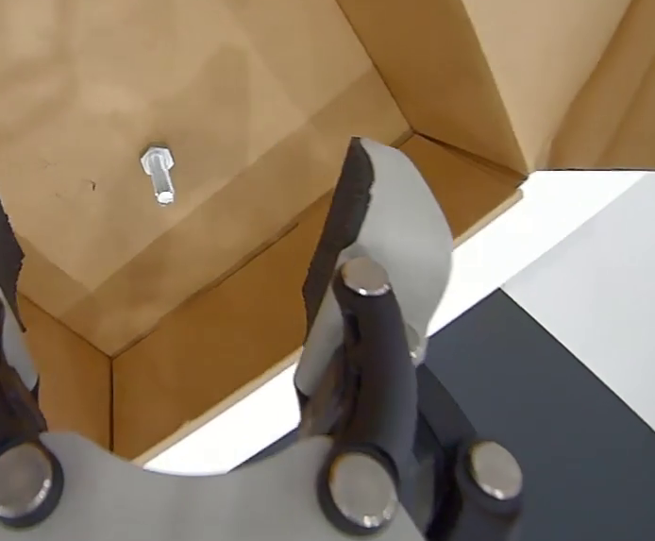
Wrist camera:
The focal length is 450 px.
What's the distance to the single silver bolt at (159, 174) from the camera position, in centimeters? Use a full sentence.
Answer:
Seen from the camera, the single silver bolt at (159, 174) lies at a depth of 18.2 cm.
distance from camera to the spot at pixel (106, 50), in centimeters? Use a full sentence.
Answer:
From the lens, the spot at pixel (106, 50) is about 15.4 cm away.
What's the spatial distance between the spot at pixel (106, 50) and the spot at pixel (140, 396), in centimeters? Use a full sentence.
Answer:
From the spot at pixel (106, 50) to the spot at pixel (140, 396) it is 16.2 cm.
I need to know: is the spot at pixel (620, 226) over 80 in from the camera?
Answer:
no
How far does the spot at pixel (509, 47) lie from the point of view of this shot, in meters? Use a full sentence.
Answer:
The z-distance from the camera to the spot at pixel (509, 47) is 0.157 m.
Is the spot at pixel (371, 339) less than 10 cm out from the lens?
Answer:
yes
